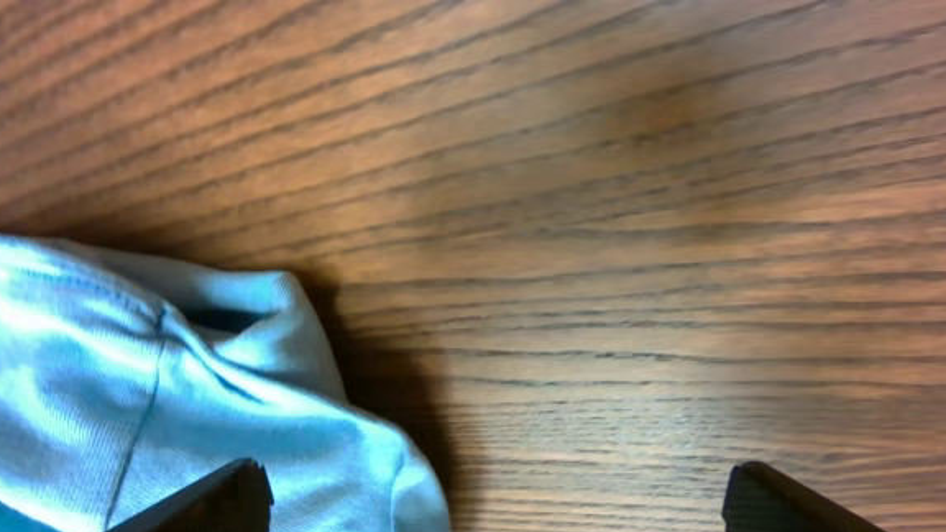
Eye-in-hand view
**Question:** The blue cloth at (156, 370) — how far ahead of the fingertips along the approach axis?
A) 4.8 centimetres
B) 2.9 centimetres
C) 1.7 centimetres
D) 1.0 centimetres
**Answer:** A)

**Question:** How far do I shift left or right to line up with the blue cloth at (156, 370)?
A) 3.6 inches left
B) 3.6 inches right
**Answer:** A)

